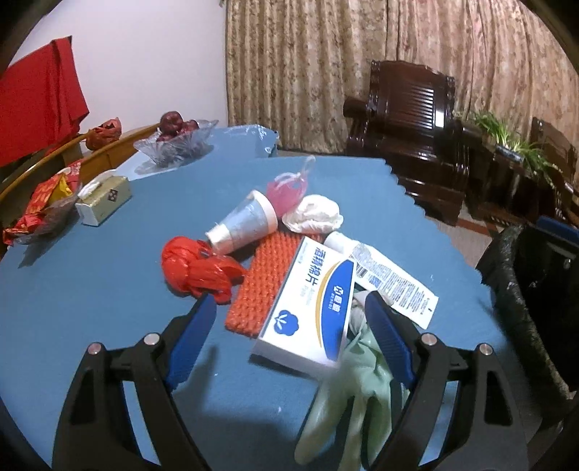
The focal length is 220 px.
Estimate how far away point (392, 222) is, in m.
0.295
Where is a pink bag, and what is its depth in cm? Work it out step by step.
Location: (286, 192)
Endpoints: (284, 172), (303, 196)
Size in the image = √((303 − 284)² + (196 − 172)²) = 31 px
Actual size ≈ 3.4 cm
Distance = focal length × actual size / size in the image = 220 × 3.4 / 31 = 24.1 cm
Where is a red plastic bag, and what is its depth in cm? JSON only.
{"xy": [195, 268], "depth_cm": 19.0}
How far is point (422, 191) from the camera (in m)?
1.119
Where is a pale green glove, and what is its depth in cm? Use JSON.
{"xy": [344, 397], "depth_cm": 11.7}
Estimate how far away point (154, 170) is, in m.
0.535
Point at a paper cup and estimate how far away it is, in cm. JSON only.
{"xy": [246, 225], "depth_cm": 21.2}
